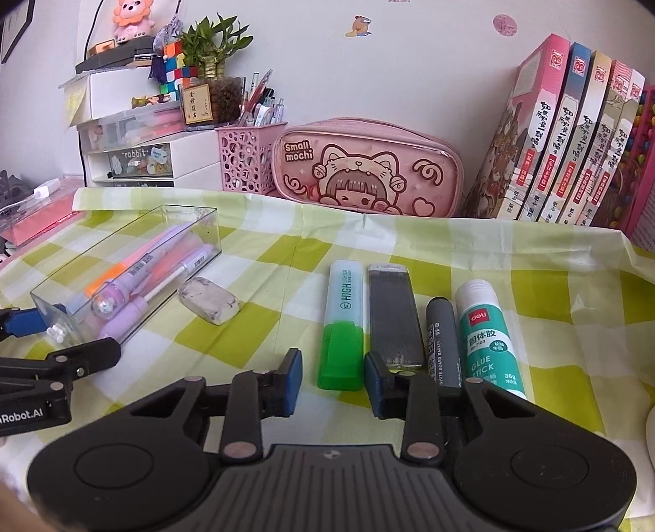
### What distance separates the green-capped highlighter at pixel x=342, y=330 from the point at x=148, y=382?
118 mm

### Give me the direct distance from the point at x=378, y=208 to the point at x=306, y=208.
83 mm

### How far does the green-capped highlighter at pixel x=342, y=330 lie from the point of view of this shot?
175 mm

### So how far away from us is the point at x=378, y=208 in this picture?
347 mm

### How far is the point at x=306, y=208 from me, looking through this camera?
324 mm

